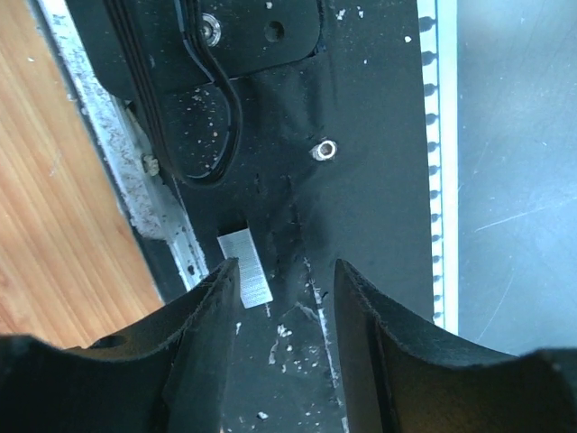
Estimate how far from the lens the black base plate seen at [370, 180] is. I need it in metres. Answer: Depth: 0.151 metres.
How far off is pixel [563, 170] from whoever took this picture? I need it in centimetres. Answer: Approximately 16.6 centimetres.
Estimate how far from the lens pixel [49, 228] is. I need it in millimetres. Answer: I'd say 143 millimetres.
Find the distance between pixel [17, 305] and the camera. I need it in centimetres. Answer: About 15.4 centimetres from the camera.
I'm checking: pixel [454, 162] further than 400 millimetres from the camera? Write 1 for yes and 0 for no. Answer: 0
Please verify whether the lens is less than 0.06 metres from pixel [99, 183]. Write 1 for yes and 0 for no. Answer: 0
